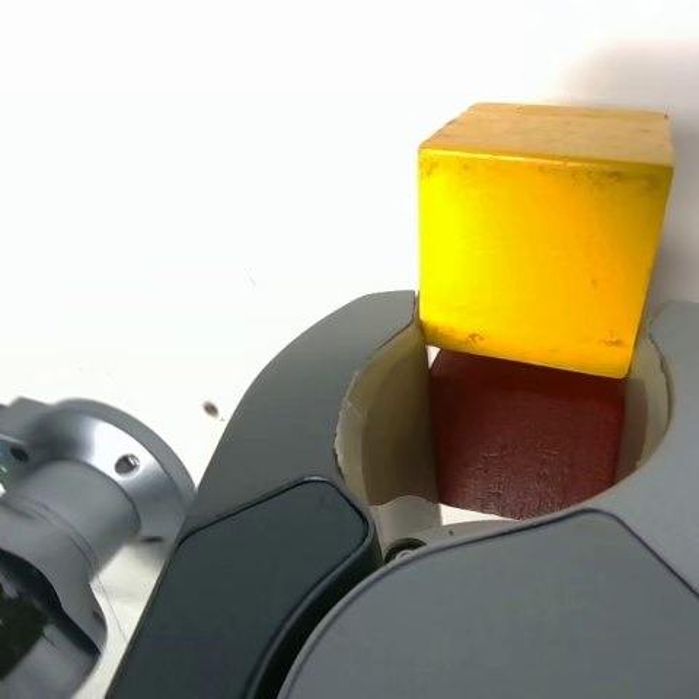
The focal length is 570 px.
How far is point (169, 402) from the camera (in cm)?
29.5
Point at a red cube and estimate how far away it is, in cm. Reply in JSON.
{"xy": [526, 431], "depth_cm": 11.4}
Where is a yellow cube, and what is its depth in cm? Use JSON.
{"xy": [543, 235], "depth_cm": 9.4}
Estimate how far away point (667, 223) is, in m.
0.183
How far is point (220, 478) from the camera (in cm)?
7.7
